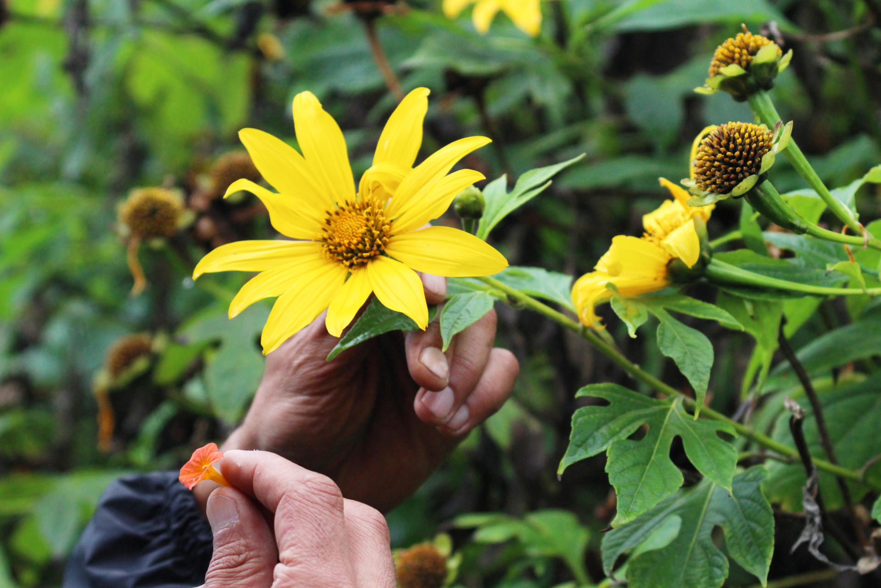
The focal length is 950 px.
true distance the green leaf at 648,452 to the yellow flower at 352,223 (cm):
14
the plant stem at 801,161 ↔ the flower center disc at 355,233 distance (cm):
16
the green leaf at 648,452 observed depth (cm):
33
